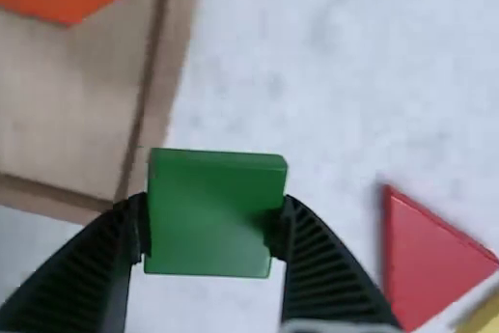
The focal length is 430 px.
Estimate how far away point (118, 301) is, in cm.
9.7
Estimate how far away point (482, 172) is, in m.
0.172
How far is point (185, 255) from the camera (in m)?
0.127
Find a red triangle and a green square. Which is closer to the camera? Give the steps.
Red triangle: pixel (428, 259), depth ≈ 18.5 cm
Green square: pixel (214, 215), depth ≈ 12.1 cm
Compare the depths: 12.1 < 18.5
Closer: green square
